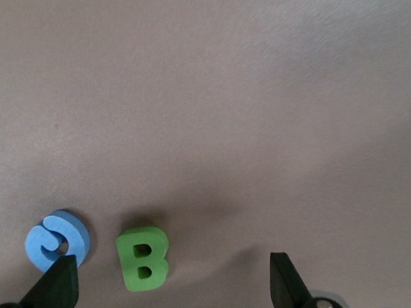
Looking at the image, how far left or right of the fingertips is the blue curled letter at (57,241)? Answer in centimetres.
Left by 6.2 cm
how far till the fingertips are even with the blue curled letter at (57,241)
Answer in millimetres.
8 mm
